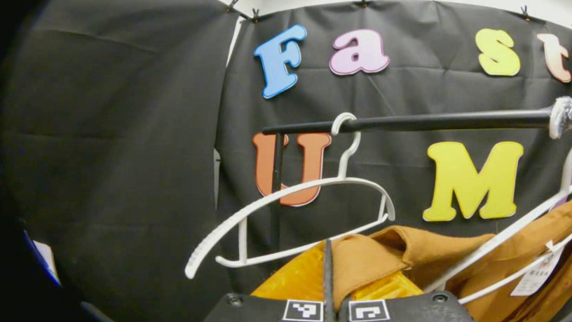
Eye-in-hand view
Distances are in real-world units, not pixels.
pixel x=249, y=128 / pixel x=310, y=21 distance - 0.543 m
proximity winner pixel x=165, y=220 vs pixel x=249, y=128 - pixel x=165, y=220
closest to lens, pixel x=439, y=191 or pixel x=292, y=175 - pixel x=439, y=191
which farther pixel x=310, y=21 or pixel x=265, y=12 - pixel x=265, y=12
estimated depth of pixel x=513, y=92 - 0.406 m
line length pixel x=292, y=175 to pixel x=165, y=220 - 0.499 m
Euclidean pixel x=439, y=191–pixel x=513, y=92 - 0.459 m
